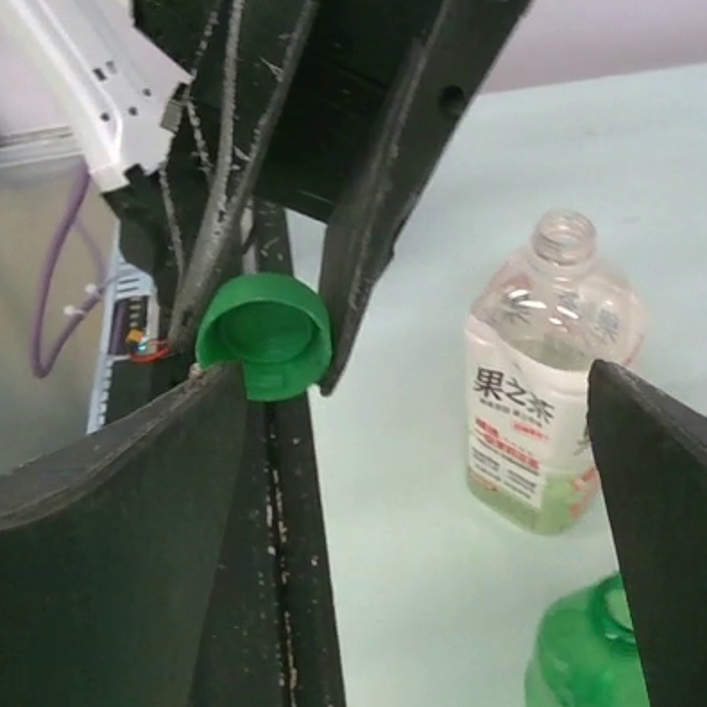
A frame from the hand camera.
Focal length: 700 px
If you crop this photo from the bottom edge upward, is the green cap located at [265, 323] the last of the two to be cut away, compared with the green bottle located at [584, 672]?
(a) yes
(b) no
a
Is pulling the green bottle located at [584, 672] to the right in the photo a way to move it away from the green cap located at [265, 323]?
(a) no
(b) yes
b
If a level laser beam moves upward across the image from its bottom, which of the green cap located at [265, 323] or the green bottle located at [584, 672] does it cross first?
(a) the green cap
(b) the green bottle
b
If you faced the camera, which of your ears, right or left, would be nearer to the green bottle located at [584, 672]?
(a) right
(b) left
b
